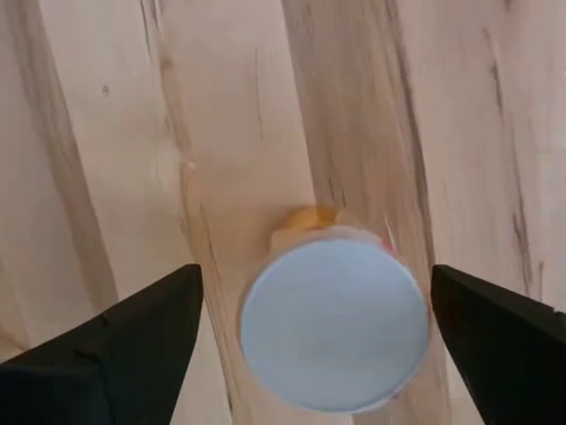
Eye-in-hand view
which one is more distant the point at column 237, row 128 or the point at column 339, row 370
Answer: The point at column 237, row 128
Which one's nearer, the point at column 230, row 144 or the point at column 495, row 354?
Answer: The point at column 495, row 354
I'd like the distance from the camera to the point at column 156, row 183.
Answer: 15.3 cm
